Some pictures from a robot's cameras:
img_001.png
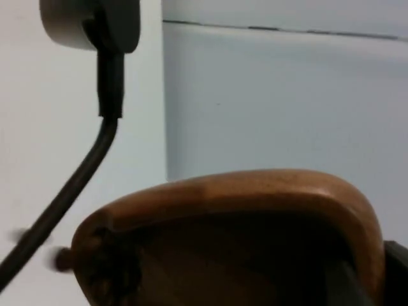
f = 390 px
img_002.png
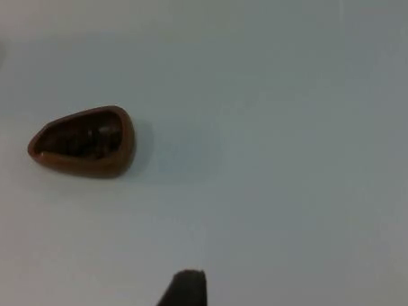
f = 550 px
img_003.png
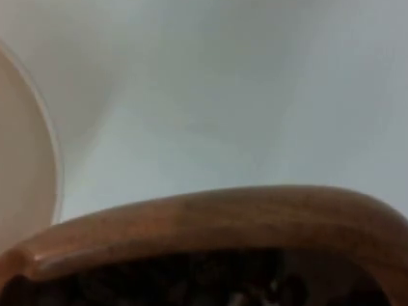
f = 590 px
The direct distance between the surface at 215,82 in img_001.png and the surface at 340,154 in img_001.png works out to 8.0 in.
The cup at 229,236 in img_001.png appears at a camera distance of 5.0 in.
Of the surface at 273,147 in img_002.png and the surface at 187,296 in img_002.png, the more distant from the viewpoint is the surface at 273,147 in img_002.png.
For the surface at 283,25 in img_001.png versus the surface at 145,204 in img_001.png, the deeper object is the surface at 283,25 in img_001.png.
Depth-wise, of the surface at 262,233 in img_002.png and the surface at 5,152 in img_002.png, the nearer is the surface at 262,233 in img_002.png.
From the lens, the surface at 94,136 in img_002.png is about 20.3 in away.
